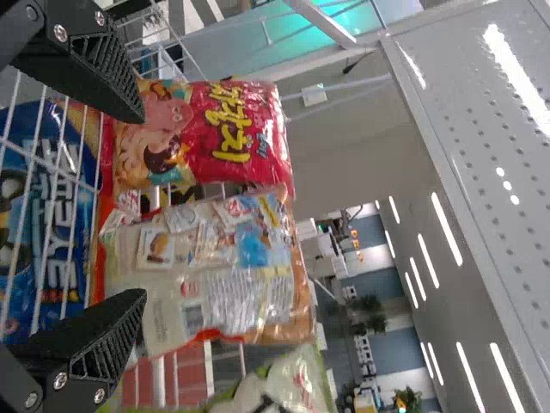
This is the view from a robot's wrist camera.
**Find the real distance, not the image one, between the surface at column 12, row 287 and the surface at column 512, row 284. A rough figure will do.**
459 mm

**How far off is the surface at column 320, row 195 from the surface at column 463, row 89? A rough figure will do.**
1619 mm

**how far is it the surface at column 199, row 305 to the surface at column 334, row 370
A rough figure will do.**
6846 mm

**what is distance of the surface at column 334, row 370 to the camera
A rough figure will do.**
6321 mm

**Tell me the distance from the viewpoint to the surface at column 199, row 305. A rough figure will do.**
286 mm

**The surface at column 463, row 89 or the surface at column 223, row 63: which one is nearer the camera?**
the surface at column 463, row 89

**How far into the scene is the surface at column 320, row 195, counting from the camera? A rough figure will do.**
1995 mm

**depth from camera for the surface at column 512, row 284
A rough figure will do.**
295 mm

